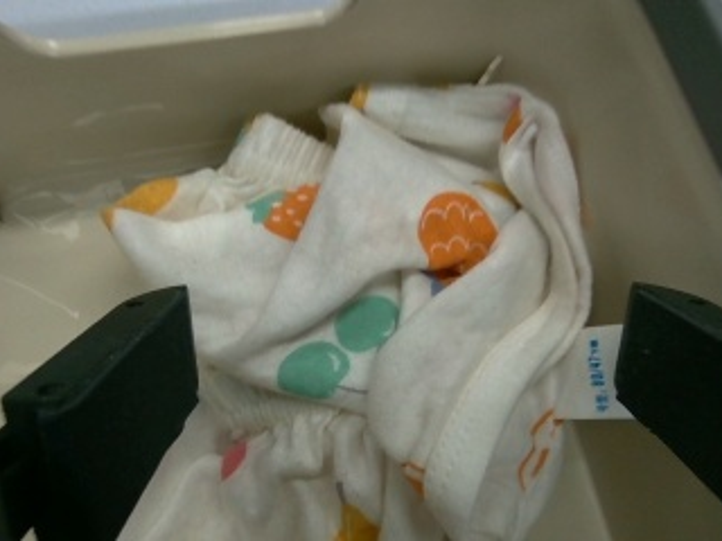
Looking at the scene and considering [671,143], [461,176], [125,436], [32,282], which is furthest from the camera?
[32,282]

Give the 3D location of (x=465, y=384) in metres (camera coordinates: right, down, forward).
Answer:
(0.020, 0.022, 0.092)

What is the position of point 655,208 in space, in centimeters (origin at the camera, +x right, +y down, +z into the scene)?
(6.4, -1.3, 10.4)

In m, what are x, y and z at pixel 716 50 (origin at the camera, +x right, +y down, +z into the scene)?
(0.063, -0.039, 0.086)

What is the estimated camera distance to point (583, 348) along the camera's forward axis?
4.01 inches

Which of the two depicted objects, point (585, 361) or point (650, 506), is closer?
point (585, 361)

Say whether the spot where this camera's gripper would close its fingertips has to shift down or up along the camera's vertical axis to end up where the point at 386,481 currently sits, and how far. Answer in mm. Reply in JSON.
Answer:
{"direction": "down", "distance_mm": 32}

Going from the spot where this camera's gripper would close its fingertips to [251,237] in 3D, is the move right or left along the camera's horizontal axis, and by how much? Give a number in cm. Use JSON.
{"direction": "left", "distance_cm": 3.5}

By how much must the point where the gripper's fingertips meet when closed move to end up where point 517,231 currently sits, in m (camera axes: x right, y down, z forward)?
(0.027, -0.017, 0.004)

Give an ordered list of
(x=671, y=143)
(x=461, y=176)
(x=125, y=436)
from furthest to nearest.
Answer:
(x=461, y=176) → (x=671, y=143) → (x=125, y=436)

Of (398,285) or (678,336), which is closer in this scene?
(678,336)

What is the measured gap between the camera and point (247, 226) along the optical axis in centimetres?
10.7

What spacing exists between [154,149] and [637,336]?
0.139 metres

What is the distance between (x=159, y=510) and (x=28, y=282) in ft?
0.281

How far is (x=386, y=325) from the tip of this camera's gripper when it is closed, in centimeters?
1.2

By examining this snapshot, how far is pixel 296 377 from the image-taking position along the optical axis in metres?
0.100

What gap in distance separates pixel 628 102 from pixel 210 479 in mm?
125

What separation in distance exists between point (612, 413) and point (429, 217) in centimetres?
5.8

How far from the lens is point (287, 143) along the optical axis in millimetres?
127

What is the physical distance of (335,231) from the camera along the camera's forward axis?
103 mm

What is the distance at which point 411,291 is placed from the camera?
0.107 meters

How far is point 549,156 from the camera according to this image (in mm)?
123

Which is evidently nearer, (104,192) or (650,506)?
(650,506)

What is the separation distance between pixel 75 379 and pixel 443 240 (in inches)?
3.10

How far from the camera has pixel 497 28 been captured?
12.8 cm

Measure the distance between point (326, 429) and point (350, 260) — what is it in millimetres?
35

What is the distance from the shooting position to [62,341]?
14.5 centimetres
